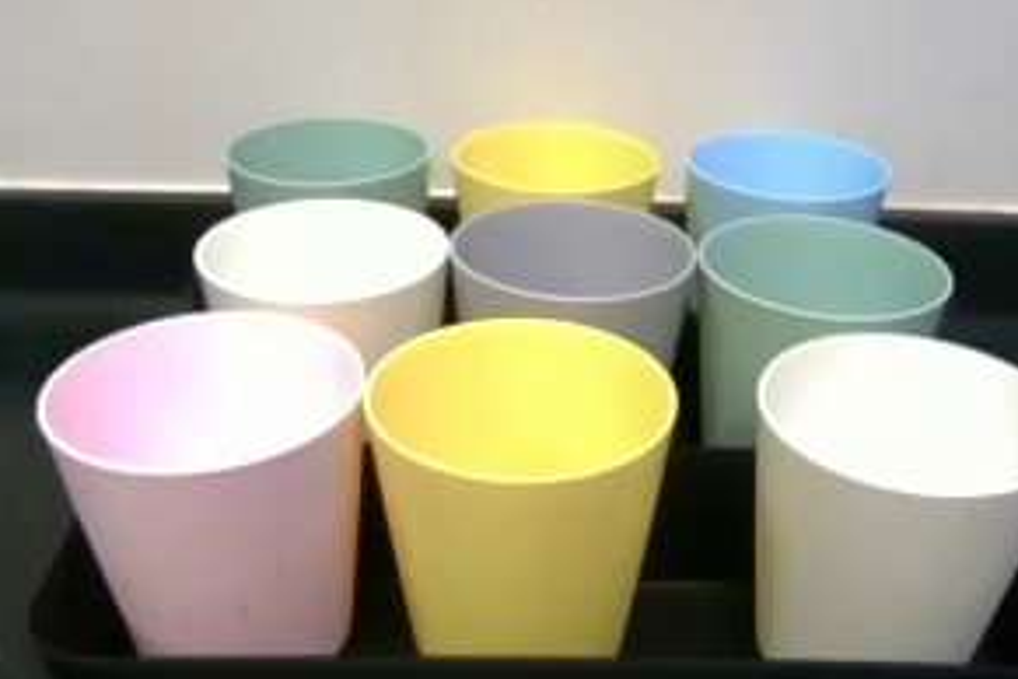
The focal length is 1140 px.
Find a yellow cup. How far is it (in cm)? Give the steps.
Location: (519, 404)
Opposite edges: (515, 651), (523, 318)
Size in the image = √((523 − 515)² + (651 − 318)²) = 333 px
True size ≈ 8.6 cm
Distance = focal length × true size ÷ size in the image = 1140 × 8.6 ÷ 333 = 29.4 cm
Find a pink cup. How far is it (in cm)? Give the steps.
Location: (201, 411)
Opposite edges: (201, 316), (201, 652)
Size in the image = 652 − 316 = 336 px
True size ≈ 8.5 cm
Distance = focal length × true size ÷ size in the image = 1140 × 8.5 ÷ 336 = 28.8 cm
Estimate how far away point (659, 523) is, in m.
0.340
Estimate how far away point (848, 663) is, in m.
0.262
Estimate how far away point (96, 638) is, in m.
0.284
